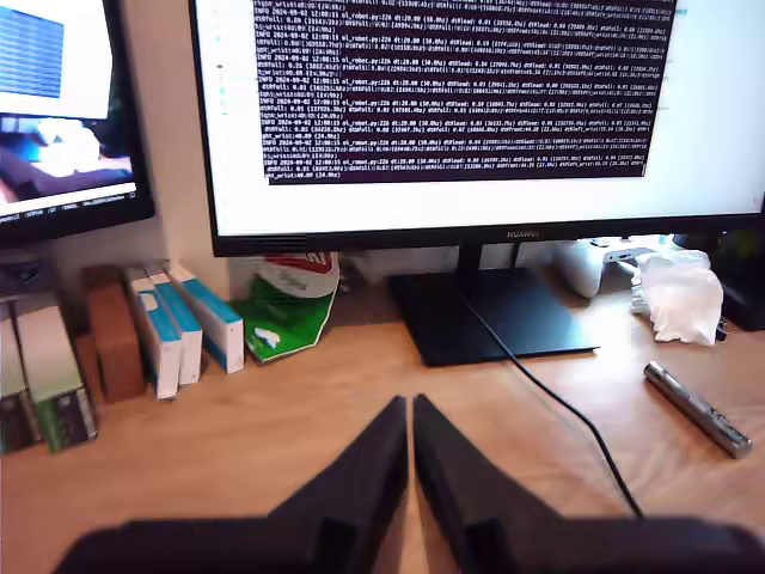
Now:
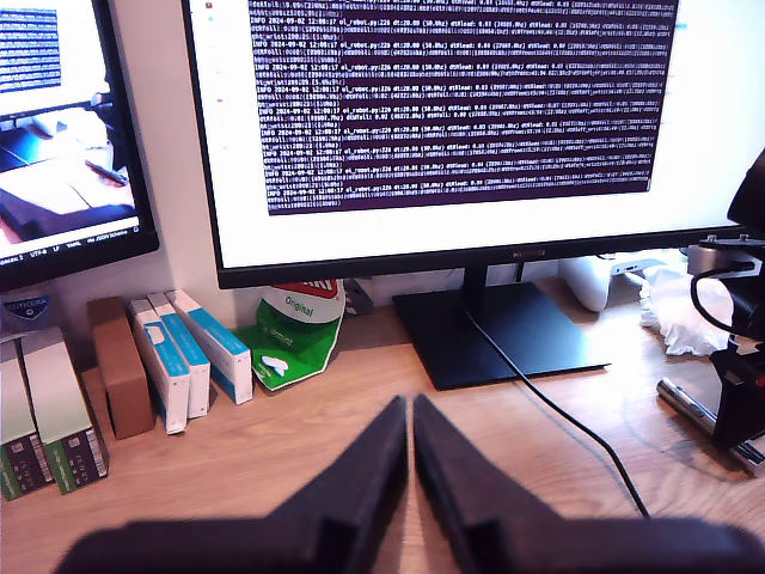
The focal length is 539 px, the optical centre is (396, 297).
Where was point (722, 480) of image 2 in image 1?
[704, 460]
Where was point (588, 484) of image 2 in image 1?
[571, 461]
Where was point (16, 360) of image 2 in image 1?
[9, 321]
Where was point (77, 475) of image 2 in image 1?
[66, 435]
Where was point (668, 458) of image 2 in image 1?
[651, 438]
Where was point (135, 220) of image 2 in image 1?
[132, 186]
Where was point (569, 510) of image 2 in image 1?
[553, 487]
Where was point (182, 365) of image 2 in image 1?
[174, 331]
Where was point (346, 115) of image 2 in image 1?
[346, 88]
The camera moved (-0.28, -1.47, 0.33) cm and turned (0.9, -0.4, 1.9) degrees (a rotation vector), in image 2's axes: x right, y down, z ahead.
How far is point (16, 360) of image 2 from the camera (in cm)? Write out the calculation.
In image 1: (9, 321)
Lens distortion: small
Without the rotation = (9, 321) rotated by (-0.9, 0.4, -1.9) degrees = (15, 342)
Disparity in y = 342 − 360 = -18 px
Pixels from centre = 342 − 297 = 45 px
Depth = (focal length × move down − pixels from centre × move ahead) / disparity = (539 × (-1.47) − 45 × 0.33) / (-18) = (-792.33 − 14.85) / (-18) = -807.18 / (-18) = 44.8 cm
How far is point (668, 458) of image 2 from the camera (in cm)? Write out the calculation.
In image 1: (651, 438)
Lens distortion: small
Without the rotation = (651, 438) rotated by (-0.9, 0.4, -1.9) degrees = (661, 439)
Disparity in y = 439 − 458 = -19 px
Pixels from centre = 439 − 297 = 142 px
Depth = (focal length × move down − pixels from centre × move ahead) / disparity = (539 × (-1.47) − 142 × 0.33) / (-19) = (-792.33 − 46.86) / (-19) = -839.19 / (-19) = 44.2 cm
